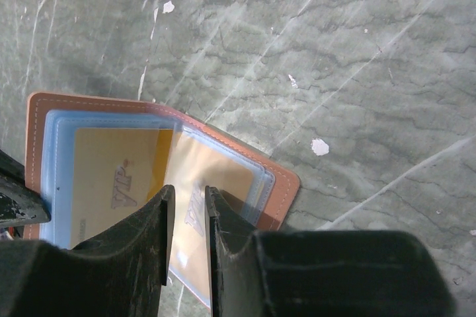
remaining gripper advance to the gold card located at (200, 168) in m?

0.016 metres

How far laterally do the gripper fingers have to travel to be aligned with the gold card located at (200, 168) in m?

Right: 0.005 metres

